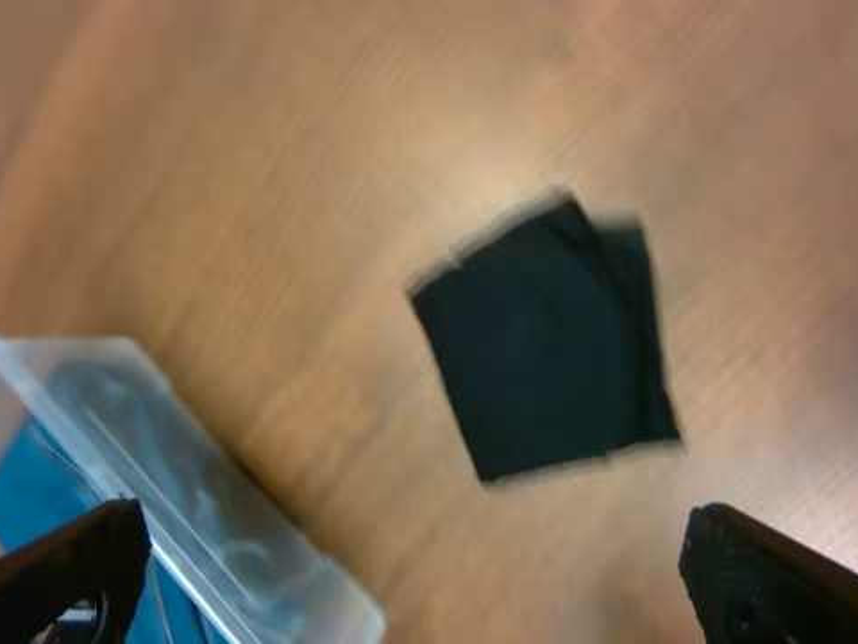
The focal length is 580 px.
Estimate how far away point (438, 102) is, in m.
0.412
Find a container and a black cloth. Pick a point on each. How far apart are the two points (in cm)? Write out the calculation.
Container: at (81, 387), depth ≈ 43.1 cm
Black cloth: at (537, 315), depth ≈ 39.2 cm
Offset across the image ≈ 33.6 cm
Depth offset = 43.1 - 39.2 = 3.9 cm
Distance = √(offset across the image² + depth offset²) = √(33.6² + 3.9²) = 33.8 cm
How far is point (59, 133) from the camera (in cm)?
53.8
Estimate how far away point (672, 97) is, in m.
0.360
